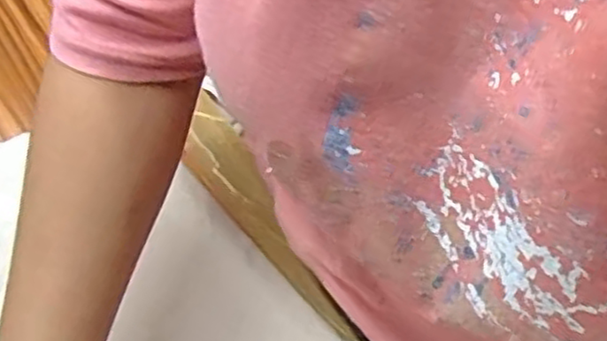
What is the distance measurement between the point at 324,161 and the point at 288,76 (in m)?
0.032

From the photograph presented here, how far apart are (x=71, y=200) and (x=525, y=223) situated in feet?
0.691

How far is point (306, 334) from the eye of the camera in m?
0.429

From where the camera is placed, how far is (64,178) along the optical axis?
1.026 feet

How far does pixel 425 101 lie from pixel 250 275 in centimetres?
26.3

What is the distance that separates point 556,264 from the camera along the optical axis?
0.178 m

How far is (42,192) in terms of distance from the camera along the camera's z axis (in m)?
0.319

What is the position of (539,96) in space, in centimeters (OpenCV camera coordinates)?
(6.0, -1.9, 17.1)

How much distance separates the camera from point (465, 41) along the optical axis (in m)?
0.195

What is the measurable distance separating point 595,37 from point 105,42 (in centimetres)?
21.9

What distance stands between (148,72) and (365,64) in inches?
5.62

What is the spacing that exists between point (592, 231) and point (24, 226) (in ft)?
0.853

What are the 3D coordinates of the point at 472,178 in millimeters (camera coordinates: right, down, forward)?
(52, 2, 210)

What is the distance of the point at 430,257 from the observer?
9.36 inches

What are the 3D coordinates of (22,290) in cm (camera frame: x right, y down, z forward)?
(-13.1, 5.5, 32.2)

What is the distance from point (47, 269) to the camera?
0.317m

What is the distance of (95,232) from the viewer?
318 mm

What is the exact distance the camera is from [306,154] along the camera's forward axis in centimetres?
23.5
